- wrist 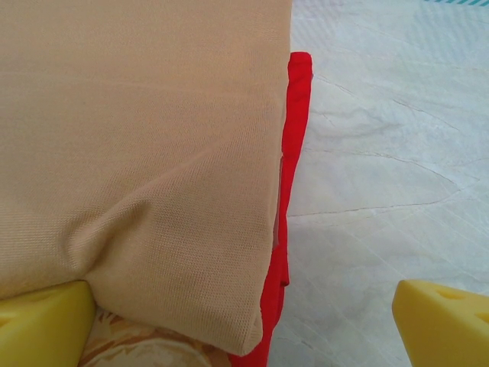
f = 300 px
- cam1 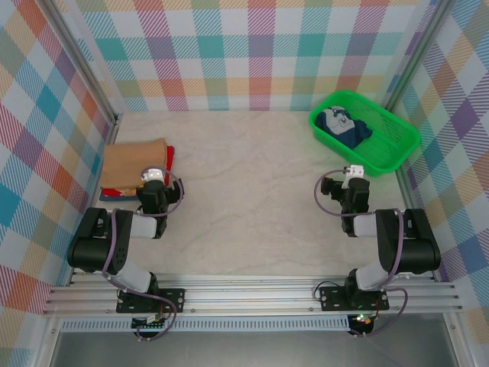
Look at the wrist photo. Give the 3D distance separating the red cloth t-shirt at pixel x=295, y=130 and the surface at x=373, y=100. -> 9.9 cm
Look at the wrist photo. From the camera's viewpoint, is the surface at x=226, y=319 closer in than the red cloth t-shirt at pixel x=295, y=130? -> Yes
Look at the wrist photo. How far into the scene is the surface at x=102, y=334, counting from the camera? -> 8.9 cm
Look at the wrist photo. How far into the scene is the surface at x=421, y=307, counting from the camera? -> 7.9 cm
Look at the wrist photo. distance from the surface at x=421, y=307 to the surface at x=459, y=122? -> 19.8 cm
